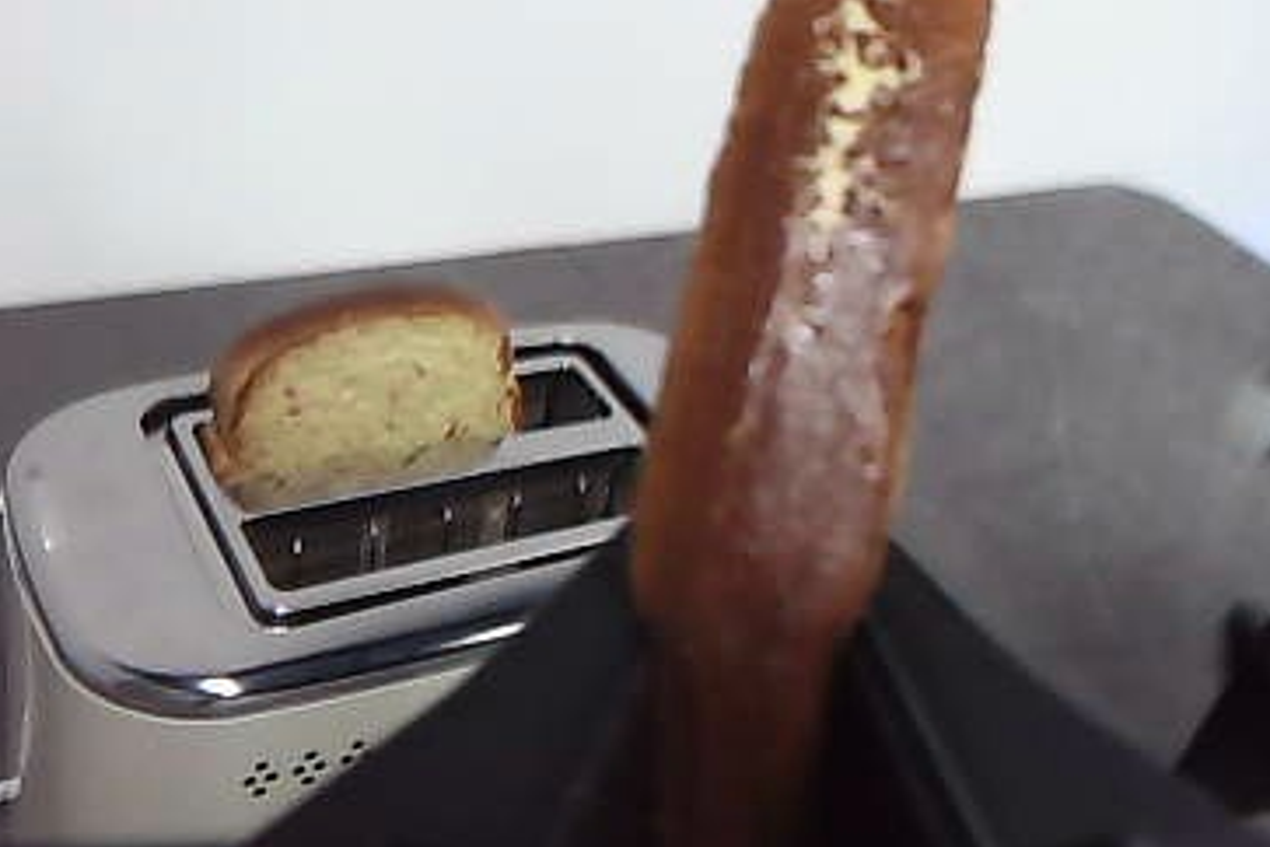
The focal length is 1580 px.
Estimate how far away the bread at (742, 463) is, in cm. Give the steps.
Real span ≈ 1.6 cm
Edge pixels: (650, 448), (898, 489)
Span in pixels = √((898 - 650)² + (489 - 448)²) = 251 px
Depth = focal length · real span / span in pixels = 1580 · 1.6 / 251 = 10.1 cm
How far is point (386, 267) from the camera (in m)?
1.011
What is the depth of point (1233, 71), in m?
1.398
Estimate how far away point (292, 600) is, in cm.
45.7
